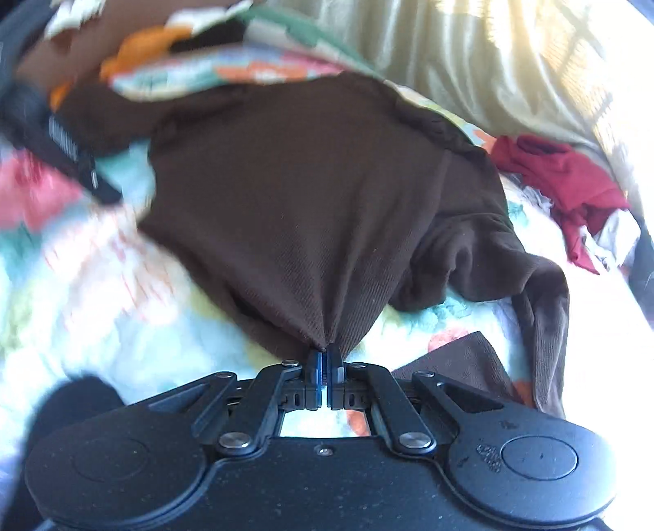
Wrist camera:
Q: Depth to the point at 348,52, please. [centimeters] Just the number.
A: 50.0
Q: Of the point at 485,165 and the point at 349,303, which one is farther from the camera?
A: point at 485,165
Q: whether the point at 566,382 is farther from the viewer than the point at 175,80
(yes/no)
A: No.
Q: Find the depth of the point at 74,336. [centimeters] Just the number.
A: 15.1
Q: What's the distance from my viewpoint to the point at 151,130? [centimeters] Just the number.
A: 27.9
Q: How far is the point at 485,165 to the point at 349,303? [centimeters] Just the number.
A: 34.5
